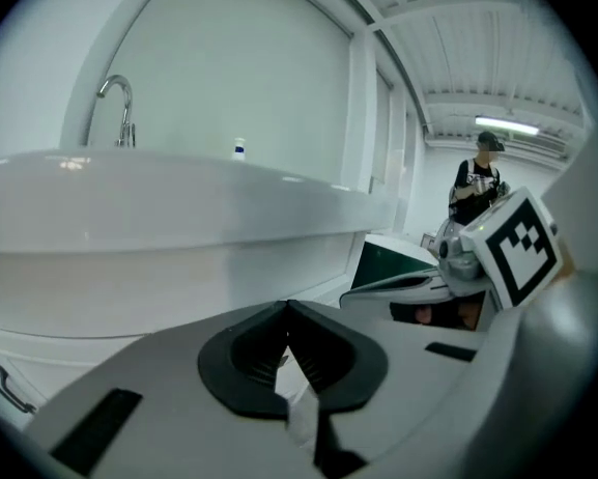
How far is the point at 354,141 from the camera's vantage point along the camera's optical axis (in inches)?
40.90

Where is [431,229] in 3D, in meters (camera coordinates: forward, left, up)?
(2.793, -2.809, 0.170)

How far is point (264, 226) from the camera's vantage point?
95mm

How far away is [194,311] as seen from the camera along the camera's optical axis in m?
0.12

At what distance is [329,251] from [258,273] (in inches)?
4.40

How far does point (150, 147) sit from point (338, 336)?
74.9 cm

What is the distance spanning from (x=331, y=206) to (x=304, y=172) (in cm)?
86.1

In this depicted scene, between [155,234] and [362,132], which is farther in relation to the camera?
[362,132]

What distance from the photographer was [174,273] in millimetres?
97

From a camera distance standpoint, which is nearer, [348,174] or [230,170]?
[230,170]

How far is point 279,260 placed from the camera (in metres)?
0.16

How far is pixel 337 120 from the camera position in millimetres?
962

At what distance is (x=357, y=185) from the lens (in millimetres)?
1098

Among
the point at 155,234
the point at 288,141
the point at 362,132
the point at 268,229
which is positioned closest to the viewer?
the point at 155,234

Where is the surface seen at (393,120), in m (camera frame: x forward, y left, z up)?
(1.516, -1.223, 1.470)

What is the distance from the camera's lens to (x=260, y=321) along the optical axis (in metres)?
0.08

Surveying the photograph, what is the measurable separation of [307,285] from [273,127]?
80.3 centimetres
